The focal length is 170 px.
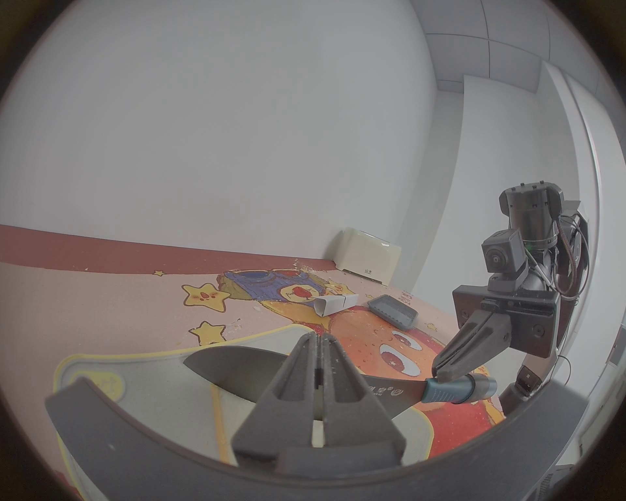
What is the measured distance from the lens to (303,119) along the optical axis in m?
0.367

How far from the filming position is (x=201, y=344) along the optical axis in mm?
123

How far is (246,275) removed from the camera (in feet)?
0.958

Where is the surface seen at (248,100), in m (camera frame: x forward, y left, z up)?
(0.259, 0.132, 0.301)

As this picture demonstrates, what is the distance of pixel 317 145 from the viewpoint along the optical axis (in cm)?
43.3

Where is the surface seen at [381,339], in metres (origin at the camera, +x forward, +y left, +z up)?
(0.244, -0.107, -0.142)

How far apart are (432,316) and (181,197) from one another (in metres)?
0.694

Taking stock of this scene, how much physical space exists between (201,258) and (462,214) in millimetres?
1522

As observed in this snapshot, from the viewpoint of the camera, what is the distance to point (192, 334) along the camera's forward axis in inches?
5.01

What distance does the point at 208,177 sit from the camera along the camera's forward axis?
275 millimetres

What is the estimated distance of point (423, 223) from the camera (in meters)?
1.223

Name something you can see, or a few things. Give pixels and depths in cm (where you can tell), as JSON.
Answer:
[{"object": "small white folded box", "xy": [337, 304], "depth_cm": 27.4}, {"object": "cream toaster", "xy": [367, 256], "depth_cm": 59.7}, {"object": "knife", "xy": [391, 391]}, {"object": "dark grey tray", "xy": [391, 310], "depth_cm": 35.1}]

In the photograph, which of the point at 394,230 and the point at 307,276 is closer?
the point at 307,276

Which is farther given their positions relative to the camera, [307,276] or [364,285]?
[364,285]

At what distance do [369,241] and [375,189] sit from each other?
32.9 centimetres

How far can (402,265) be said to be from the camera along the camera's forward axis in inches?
52.35

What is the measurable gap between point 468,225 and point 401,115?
2.935 ft

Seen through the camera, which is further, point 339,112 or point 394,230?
point 394,230
